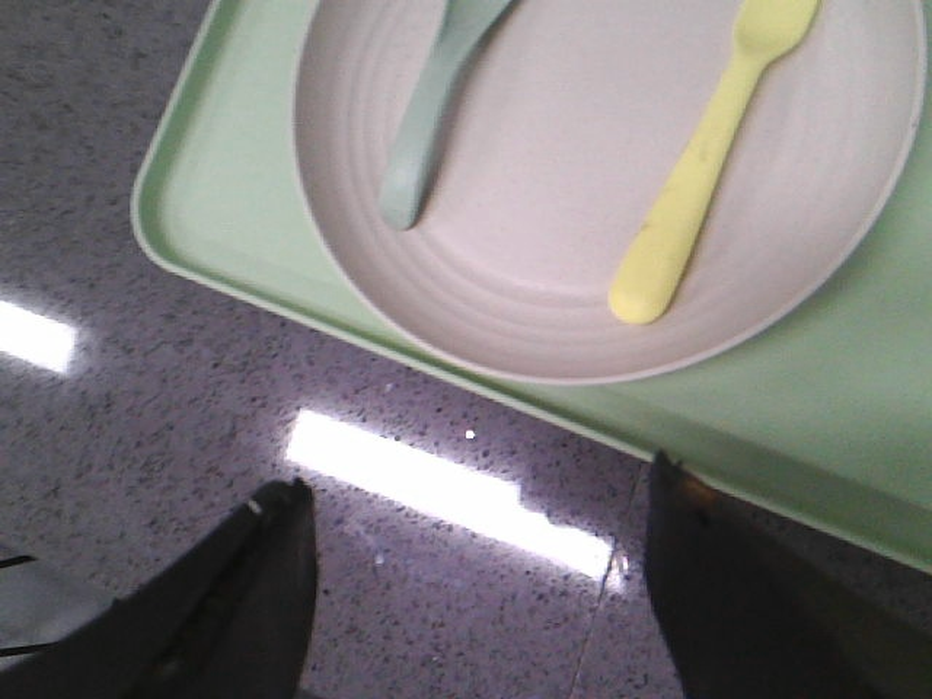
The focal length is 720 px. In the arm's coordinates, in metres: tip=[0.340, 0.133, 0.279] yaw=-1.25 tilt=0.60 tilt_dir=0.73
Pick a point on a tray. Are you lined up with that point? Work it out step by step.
Tray: at (807, 421)
Spot straight below the gripper: (591, 492)
Gap right in the picture ≈ 0.076 m
Gap up in the picture ≈ 0.023 m
Picture right, in the arm's axes = (cos(yaw), sin(yaw)) = (cos(-1.25), sin(-1.25)) = (0.315, -0.949)
Picture up, in the arm's axes = (-sin(yaw), cos(yaw)) = (0.949, 0.315)
Move = gap right * picture right + gap up * picture up = 0.076 * (0.315, -0.949) + 0.023 * (0.949, 0.315) = (0.046, -0.065) m
New position = tip + move = (0.340, 0.133) + (0.046, -0.065) = (0.386, 0.068) m
Distance to move = sqrt(0.046^2 + (-0.065)^2) = 0.080 m
Lined up (within 0.02 m)? 0.080 >= 0.02, so no
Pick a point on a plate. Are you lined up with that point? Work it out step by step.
Plate: at (584, 98)
Spot straight below the gripper: (591, 492)
Gap right in the picture ≈ 0.007 m
Gap up in the picture ≈ 0.154 m
Picture right, in the arm's axes = (cos(yaw), sin(yaw)) = (cos(-1.25), sin(-1.25)) = (0.315, -0.949)
Picture up, in the arm's axes = (-sin(yaw), cos(yaw)) = (0.949, 0.315)
Move = gap right * picture right + gap up * picture up = 0.007 * (0.315, -0.949) + 0.154 * (0.949, 0.315) = (0.148, 0.042) m
New position = tip + move = (0.340, 0.133) + (0.148, 0.042) = (0.488, 0.175) m
Distance to move = sqrt(0.148^2 + 0.042^2) = 0.154 m
Lined up (within 0.02 m)? 0.154 >= 0.02, so no
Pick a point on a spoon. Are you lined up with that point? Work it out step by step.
Spoon: at (772, 28)
Spot straight below the gripper: (591, 492)
Gap right in the picture ≈ 0.077 m
Gap up in the picture ≈ 0.167 m
Picture right, in the arm's axes = (cos(yaw), sin(yaw)) = (cos(-1.25), sin(-1.25)) = (0.315, -0.949)
Picture up, in the arm's axes = (-sin(yaw), cos(yaw)) = (0.949, 0.315)
Move = gap right * picture right + gap up * picture up = 0.077 * (0.315, -0.949) + 0.167 * (0.949, 0.315) = (0.183, -0.020) m
New position = tip + move = (0.340, 0.133) + (0.183, -0.020) = (0.523, 0.113) m
Distance to move = sqrt(0.183^2 + (-0.020)^2) = 0.184 m
Lined up (within 0.02 m)? 0.184 >= 0.02, so no
